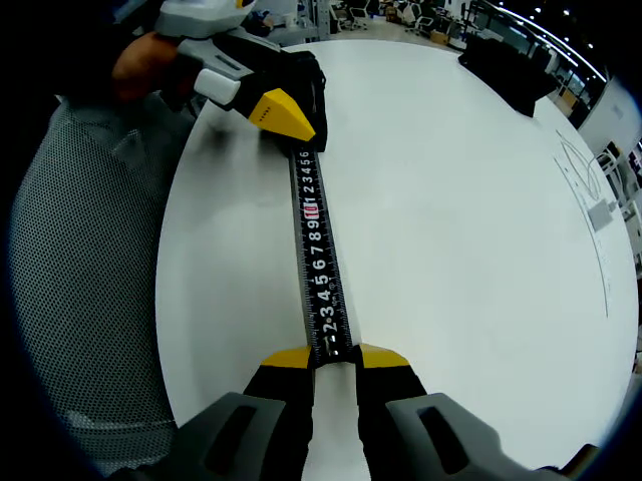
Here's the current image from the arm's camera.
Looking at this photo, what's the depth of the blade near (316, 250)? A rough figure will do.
Roughly 13 centimeters.
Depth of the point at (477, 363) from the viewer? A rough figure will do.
Roughly 11 centimeters.
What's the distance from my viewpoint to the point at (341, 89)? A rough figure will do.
Roughly 22 centimeters.
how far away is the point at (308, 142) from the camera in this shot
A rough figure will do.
Roughly 17 centimeters.
